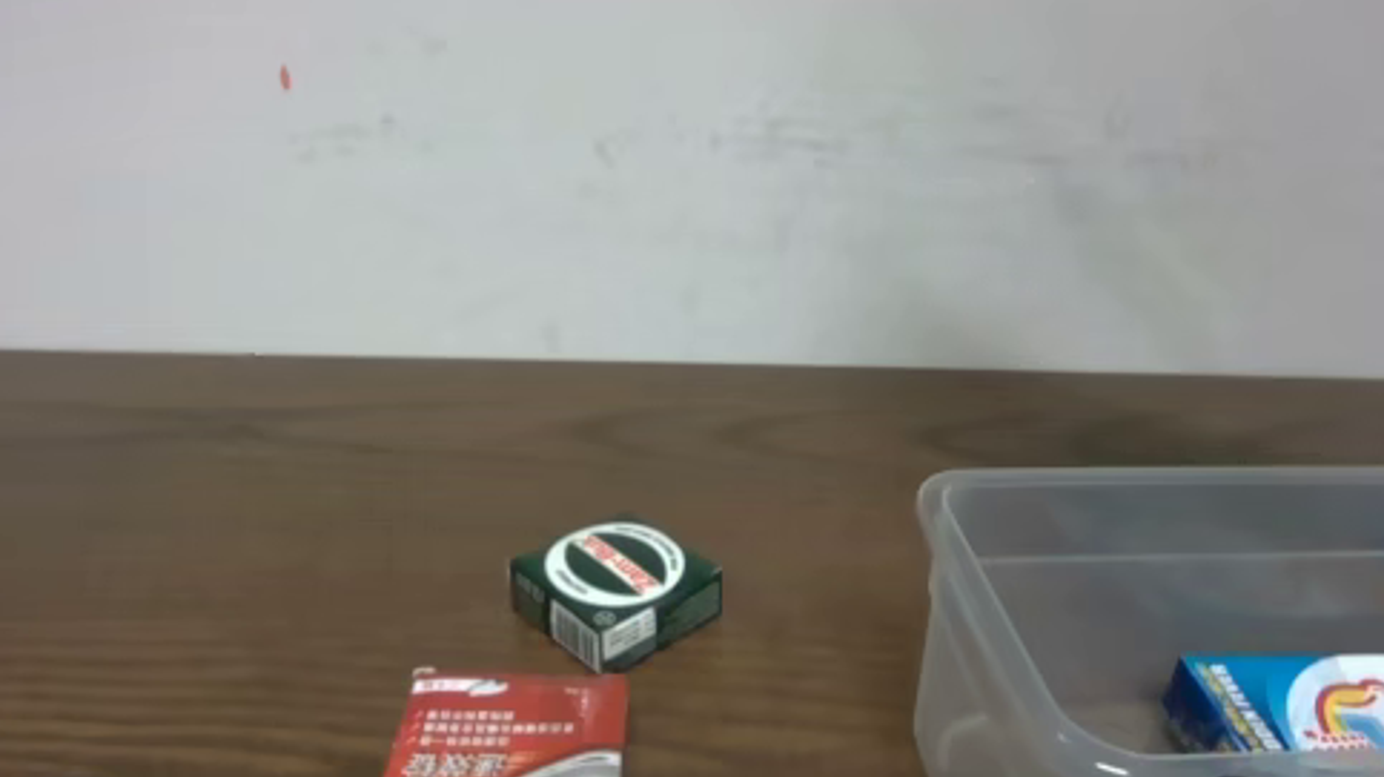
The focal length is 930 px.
Can you confirm whether the dark green Zam-Buk box at column 617, row 589 is narrower than 0.03 metres?
=> no
The container at column 1107, row 569 is where the dark green Zam-Buk box at column 617, row 589 has to end up. Which way does it move, left or right?
=> right
